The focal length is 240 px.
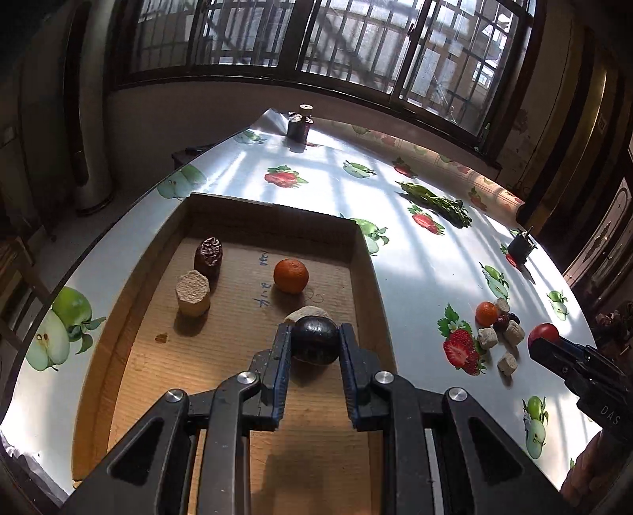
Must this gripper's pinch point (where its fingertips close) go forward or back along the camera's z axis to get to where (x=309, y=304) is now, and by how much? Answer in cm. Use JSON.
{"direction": "forward", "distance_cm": 8.4}

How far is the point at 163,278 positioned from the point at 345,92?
4.286 ft

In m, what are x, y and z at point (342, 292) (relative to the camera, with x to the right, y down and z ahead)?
(0.027, 0.025, 0.236)

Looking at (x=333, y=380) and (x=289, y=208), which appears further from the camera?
(x=289, y=208)

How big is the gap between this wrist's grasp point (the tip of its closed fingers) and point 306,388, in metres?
0.062

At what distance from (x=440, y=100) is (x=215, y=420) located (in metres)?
1.522

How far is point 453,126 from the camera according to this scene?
3.417 ft

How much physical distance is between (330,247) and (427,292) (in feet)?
0.421

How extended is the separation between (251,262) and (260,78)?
1220mm

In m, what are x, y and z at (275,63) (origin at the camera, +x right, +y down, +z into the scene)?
(-0.214, -1.105, 0.972)

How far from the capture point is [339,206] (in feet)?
1.159

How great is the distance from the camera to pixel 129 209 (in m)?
0.210

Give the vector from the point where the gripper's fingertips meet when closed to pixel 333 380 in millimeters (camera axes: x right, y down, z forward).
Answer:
(14, 51, 40)

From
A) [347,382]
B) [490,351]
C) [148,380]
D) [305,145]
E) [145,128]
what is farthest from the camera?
[145,128]

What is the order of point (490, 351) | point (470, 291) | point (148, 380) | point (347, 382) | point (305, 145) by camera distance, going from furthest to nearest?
point (305, 145) > point (470, 291) > point (490, 351) > point (148, 380) > point (347, 382)

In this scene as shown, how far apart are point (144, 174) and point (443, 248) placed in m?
1.799

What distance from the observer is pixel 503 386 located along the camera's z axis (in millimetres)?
190

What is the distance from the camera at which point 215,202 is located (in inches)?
9.56

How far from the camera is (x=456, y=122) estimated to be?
3.501 feet

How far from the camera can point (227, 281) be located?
20.9 centimetres

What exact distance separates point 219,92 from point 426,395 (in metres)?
1.419

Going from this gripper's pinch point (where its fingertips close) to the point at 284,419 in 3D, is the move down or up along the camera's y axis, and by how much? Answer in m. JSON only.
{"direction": "down", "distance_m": 0.069}

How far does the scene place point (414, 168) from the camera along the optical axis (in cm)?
58.8

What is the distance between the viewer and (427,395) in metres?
0.067

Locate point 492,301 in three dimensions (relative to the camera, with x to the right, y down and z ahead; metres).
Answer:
(0.263, 0.051, 0.288)

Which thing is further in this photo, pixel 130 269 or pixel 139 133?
pixel 139 133

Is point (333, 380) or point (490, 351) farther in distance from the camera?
point (490, 351)
